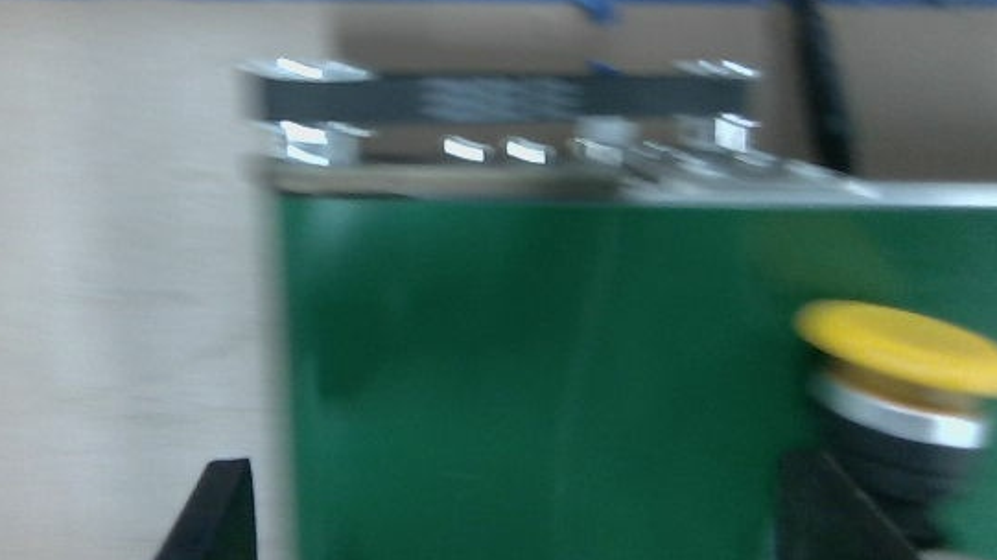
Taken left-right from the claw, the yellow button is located 9.8 cm right.
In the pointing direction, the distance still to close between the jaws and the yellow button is 4.0 cm.
